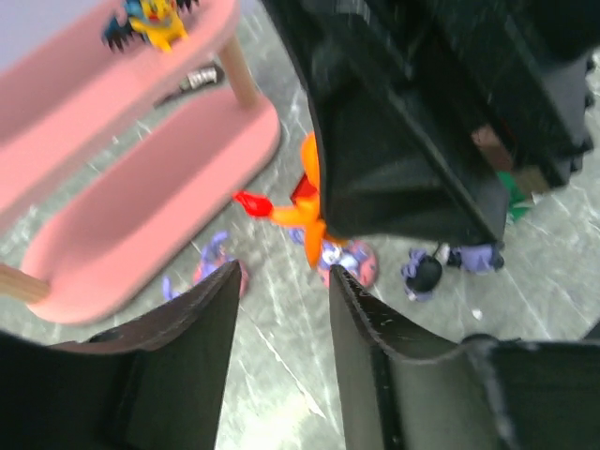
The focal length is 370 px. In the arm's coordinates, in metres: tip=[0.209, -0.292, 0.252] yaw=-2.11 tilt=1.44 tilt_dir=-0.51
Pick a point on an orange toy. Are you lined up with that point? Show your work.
Orange toy: pixel (286, 219)
Going straight down, the gripper lands at: (335, 374)
Gap right in the image ≈ -0.005 m
Gap up in the image ≈ 0.042 m
Image right, in the arm's axes = (cos(yaw), sin(yaw)) = (cos(-2.11), sin(-2.11)) = (-0.513, -0.858)
Image up, in the arm's axes = (-sin(yaw), cos(yaw)) = (0.858, -0.513)
Move = gap right × image right + gap up × image up = -0.005 × (-0.513, -0.858) + 0.042 × (0.858, -0.513) = (0.039, -0.017) m
Goal = tip + move = (0.209, -0.292) + (0.039, -0.017) = (0.248, -0.309) m
Distance to move = √(0.039² + (-0.017)²) = 0.043 m
Lined up (within 0.02 m)? 0.043 ≥ 0.02, so no
